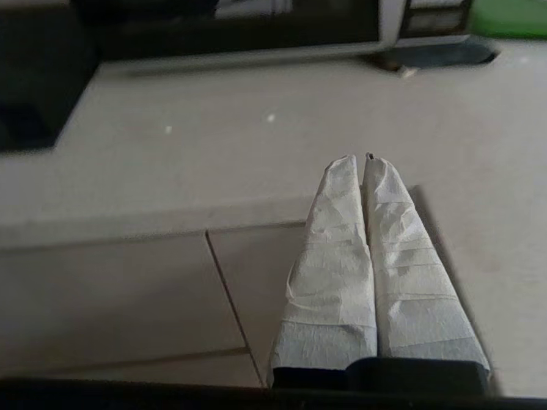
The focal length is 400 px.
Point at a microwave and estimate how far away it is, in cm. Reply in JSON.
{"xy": [162, 16], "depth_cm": 45.8}
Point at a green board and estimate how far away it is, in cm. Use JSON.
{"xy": [510, 14], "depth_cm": 60.7}
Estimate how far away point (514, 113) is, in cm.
46.3
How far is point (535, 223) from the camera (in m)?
0.356
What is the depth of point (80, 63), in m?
0.550
